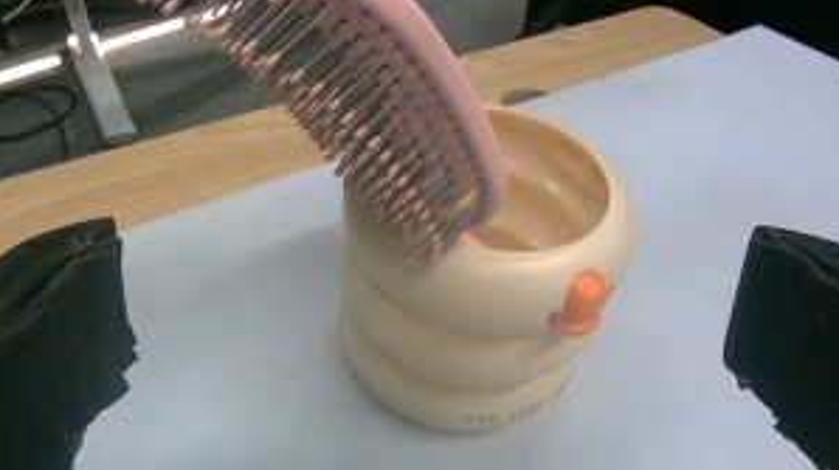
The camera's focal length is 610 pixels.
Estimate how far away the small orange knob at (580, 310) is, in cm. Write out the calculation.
Actual size: about 2.0 cm
Edge pixels: (568, 334), (599, 277)
Apparent size = sqrt((599 - 568)^2 + (334 - 277)^2) = 65 px
Distance = focal length * actual size / apparent size = 610 * 2.0 / 65 = 18.8 cm
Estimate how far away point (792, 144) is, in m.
0.40
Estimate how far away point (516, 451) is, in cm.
24.1
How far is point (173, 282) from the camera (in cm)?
29.3
